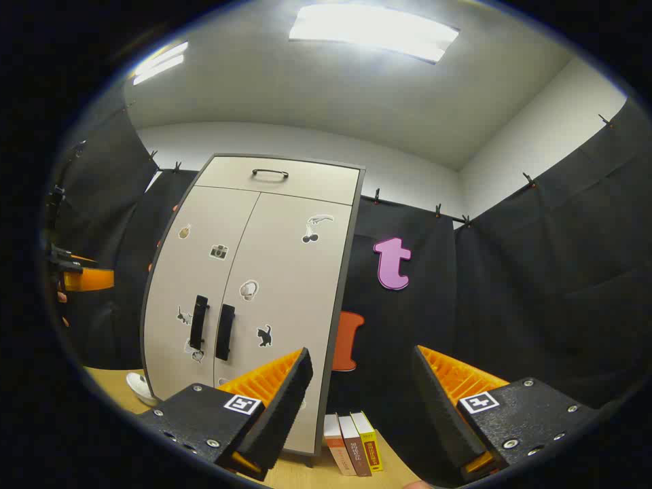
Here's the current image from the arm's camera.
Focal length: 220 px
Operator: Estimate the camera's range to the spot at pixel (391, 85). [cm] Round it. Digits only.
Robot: 149
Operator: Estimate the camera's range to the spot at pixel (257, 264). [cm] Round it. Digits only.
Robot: 51
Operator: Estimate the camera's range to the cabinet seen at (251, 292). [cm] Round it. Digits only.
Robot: 48
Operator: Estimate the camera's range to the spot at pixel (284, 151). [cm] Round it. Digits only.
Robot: 203
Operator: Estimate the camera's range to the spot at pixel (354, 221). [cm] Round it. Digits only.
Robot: 56
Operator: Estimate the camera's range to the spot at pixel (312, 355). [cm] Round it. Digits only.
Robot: 41
